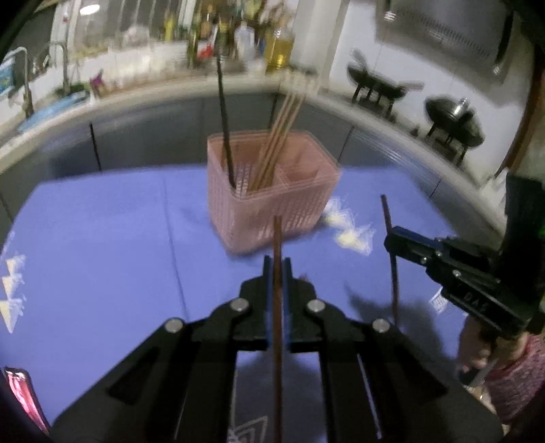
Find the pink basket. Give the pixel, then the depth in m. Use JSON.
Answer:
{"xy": [273, 204], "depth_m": 0.228}

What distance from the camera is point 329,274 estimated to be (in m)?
0.28

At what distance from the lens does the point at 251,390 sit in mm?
159

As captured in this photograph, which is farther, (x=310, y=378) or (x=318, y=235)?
(x=318, y=235)

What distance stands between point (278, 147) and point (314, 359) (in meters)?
0.26

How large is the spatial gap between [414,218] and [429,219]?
7.7cm

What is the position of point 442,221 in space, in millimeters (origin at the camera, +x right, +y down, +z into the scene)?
(501, 15, 485)

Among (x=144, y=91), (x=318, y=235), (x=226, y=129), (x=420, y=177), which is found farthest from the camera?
(x=420, y=177)

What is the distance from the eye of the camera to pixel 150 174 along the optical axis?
1.143ft

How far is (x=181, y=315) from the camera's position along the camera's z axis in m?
0.20

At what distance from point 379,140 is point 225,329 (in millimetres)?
746

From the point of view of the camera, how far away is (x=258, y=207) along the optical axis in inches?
8.52

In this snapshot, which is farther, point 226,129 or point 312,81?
point 312,81

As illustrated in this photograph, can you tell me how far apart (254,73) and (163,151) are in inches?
22.93

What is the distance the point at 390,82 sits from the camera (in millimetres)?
621

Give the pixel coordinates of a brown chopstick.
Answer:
[278, 307]

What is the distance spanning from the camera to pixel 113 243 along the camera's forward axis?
0.23m

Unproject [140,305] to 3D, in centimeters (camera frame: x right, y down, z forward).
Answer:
(-15.4, 10.1, 18.7)

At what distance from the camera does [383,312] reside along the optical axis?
0.832 feet
